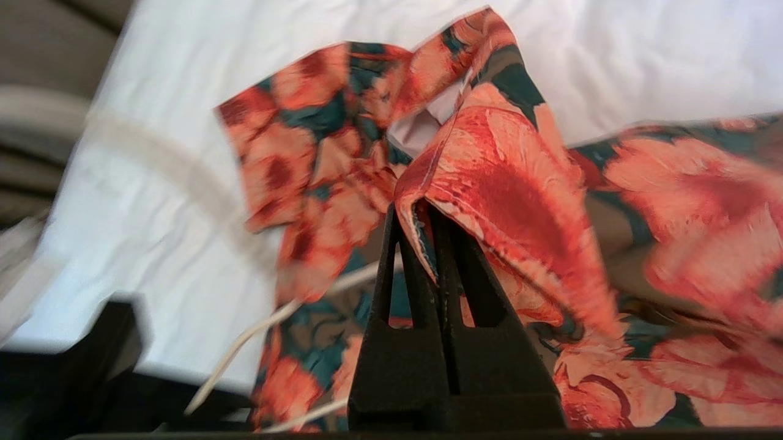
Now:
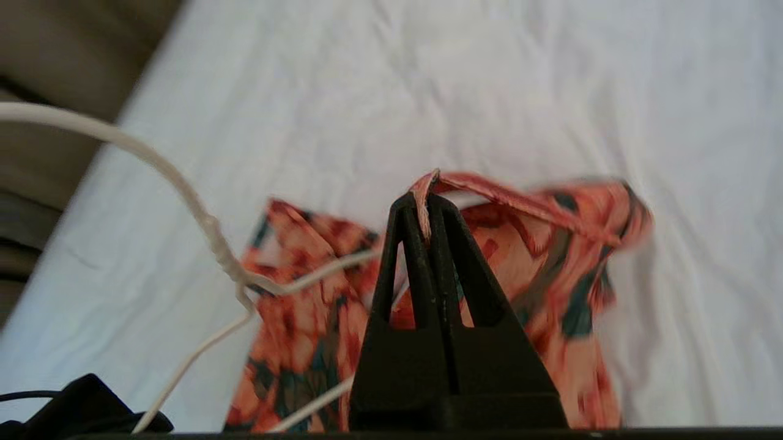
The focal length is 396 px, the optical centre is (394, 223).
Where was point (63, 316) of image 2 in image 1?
[86, 251]
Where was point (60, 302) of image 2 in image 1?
[82, 235]
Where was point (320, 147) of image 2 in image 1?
[393, 38]
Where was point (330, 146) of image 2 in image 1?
[407, 36]
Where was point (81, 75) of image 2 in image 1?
out of view
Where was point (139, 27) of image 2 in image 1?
out of view
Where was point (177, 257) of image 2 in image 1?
[209, 186]
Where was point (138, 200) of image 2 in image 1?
[160, 112]
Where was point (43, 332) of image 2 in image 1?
[67, 268]
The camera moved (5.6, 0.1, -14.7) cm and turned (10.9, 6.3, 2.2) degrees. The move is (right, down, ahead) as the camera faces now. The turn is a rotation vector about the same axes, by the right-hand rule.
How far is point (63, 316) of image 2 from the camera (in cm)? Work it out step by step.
Same point in image 1: (86, 251)
Lens distortion: small
With the camera's turn undone = (86, 251) rotated by (-10.9, -6.3, -2.2) degrees = (-2, 350)
Parallax in x = -2 - 63 = -65 px
Pixels from centre = -2 - 394 = -396 px
Depth = (focal length * move right - pixels from centre * move ahead) / parallax = (396 * 5.6 - (-396) * (-14.7)) / (-65) = (2217.6 - 5821.2) / (-65) = -3603.6 / (-65) = 55.4 cm
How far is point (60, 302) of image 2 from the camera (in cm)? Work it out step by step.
Same point in image 1: (82, 235)
Lens distortion: small
With the camera's turn undone = (82, 235) rotated by (-10.9, -6.3, -2.2) degrees = (-4, 332)
Parallax in x = -4 - 60 = -64 px
Pixels from centre = -4 - 394 = -398 px
Depth = (focal length * move right - pixels from centre * move ahead) / parallax = (396 * 5.6 - (-398) * (-14.7)) / (-64) = (2217.6 - 5850.6) / (-64) = -3633 / (-64) = 56.8 cm
